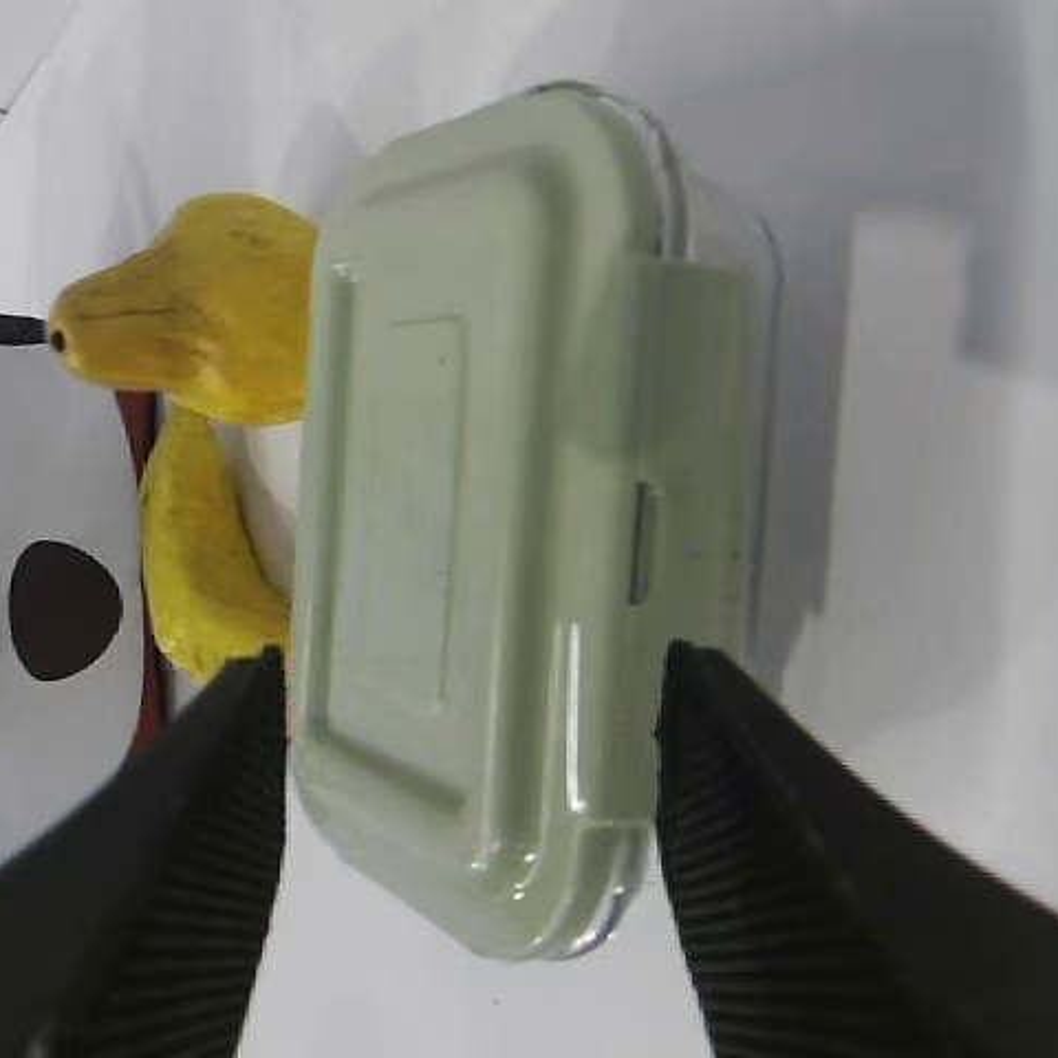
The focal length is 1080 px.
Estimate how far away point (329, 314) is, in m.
0.22
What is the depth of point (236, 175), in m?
0.41
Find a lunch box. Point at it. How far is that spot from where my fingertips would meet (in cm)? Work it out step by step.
Where the fingertips would meet: at (465, 715), depth ≈ 12.1 cm
Lunch box: at (516, 508), depth ≈ 16.9 cm
Forward = object depth - fingertip depth = 16.9 - 12.1 = 4.8 cm
Right of the fingertips ≈ 0.8 cm
Down from the fingertips ≈ -2.2 cm
Total distance = √(forward² + right² + down²) = √(4.8² + 0.8² + (-2.2)²) = 5.3 cm
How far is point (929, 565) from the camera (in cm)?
17.4
